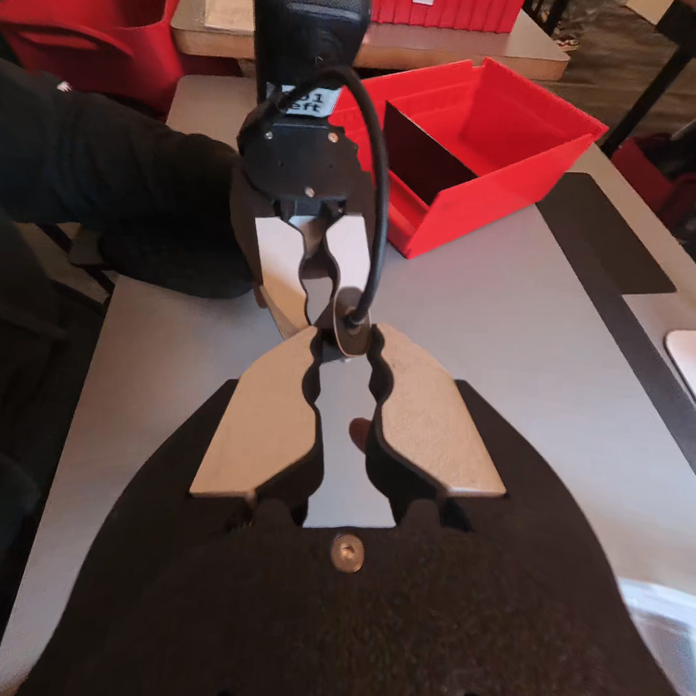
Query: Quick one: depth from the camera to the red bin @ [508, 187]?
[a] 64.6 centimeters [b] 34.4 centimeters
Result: [b]
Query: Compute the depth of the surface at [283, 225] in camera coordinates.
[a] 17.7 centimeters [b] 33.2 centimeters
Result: [a]
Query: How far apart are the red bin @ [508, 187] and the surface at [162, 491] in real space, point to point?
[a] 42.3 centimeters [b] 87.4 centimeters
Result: [a]
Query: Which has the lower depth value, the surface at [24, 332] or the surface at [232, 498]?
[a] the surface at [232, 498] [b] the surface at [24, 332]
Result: [a]
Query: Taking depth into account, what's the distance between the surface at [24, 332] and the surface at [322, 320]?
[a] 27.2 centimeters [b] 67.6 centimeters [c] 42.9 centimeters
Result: [a]
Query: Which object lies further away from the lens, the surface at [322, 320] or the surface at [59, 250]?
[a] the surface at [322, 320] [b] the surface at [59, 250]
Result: [b]
